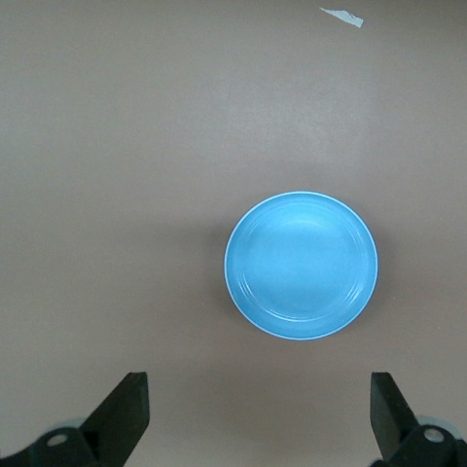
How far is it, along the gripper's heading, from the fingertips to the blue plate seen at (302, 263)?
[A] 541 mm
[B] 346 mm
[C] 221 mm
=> B
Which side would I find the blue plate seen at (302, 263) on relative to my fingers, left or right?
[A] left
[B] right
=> B
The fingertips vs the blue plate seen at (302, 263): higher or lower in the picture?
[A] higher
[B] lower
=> B
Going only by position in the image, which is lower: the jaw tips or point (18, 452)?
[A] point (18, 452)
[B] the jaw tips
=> A
